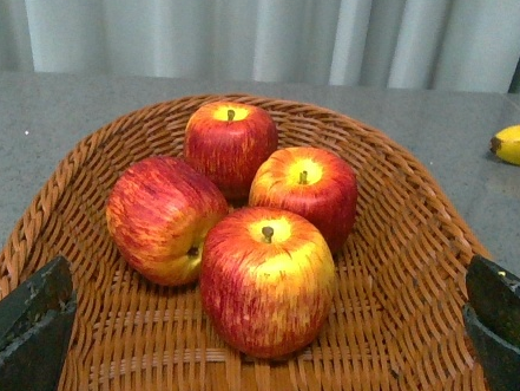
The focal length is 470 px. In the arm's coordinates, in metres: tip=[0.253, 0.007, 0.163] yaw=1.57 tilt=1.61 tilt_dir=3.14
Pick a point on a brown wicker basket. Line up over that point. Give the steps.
Brown wicker basket: pixel (390, 370)
Spot straight below the gripper: below the image
Error right in the image: about 0.085 m
Error up in the image: about 0.084 m
Image right, in the arm's axes = (cos(yaw), sin(yaw)) = (cos(1.57), sin(1.57)) = (0.001, 1.000)
Image up, in the arm's axes = (-sin(yaw), cos(yaw)) = (-1.000, 0.001)
Move = error right * image right + error up * image up = 0.085 * (0.001, 1.000) + 0.084 * (-1.000, 0.001) = (-0.084, 0.085) m
Goal = tip + move = (0.253, 0.007) + (-0.084, 0.085) = (0.169, 0.092) m
Distance to move = sqrt((-0.084)^2 + 0.085^2) = 0.120 m
Lined up already (within 0.02 m)? 0.120 >= 0.02, so no
